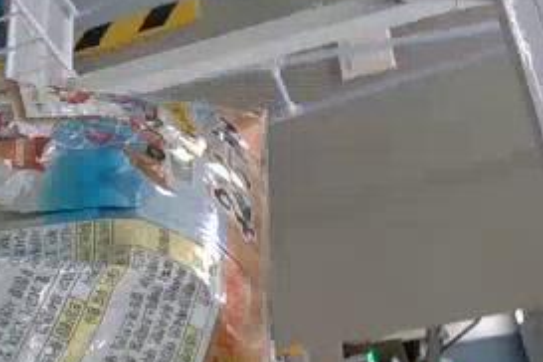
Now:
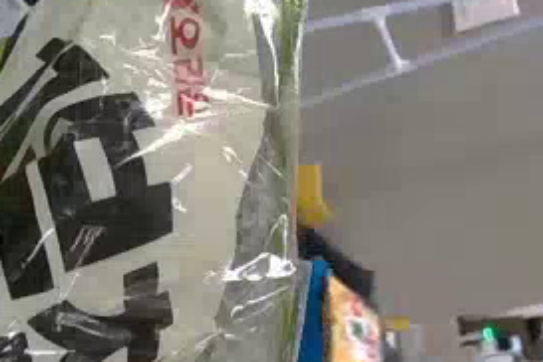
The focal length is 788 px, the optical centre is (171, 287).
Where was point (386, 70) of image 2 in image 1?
[281, 113]
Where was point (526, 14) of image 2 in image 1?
[400, 69]
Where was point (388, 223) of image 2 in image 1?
[282, 255]
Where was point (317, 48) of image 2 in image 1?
[224, 95]
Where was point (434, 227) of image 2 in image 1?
[323, 259]
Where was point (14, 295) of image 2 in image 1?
moved
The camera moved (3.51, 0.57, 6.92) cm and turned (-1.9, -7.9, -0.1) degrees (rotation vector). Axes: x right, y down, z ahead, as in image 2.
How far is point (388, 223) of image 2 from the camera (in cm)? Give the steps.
In image 1: (282, 255)
Lens distortion: small
With the camera's turn undone = (282, 255) rotated by (1.9, 7.9, 0.1) degrees = (396, 228)
Disparity in x = 396 - 388 = 8 px, too small to triangulate
Estimated depth: about 166.3 cm
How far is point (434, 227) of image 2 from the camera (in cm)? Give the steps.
In image 1: (323, 259)
Lens distortion: small
With the camera's turn undone = (323, 259) rotated by (1.9, 7.9, 0.1) degrees = (440, 232)
Disparity in x = 440 - 434 = 6 px, too small to triangulate
Estimated depth: about 166.1 cm
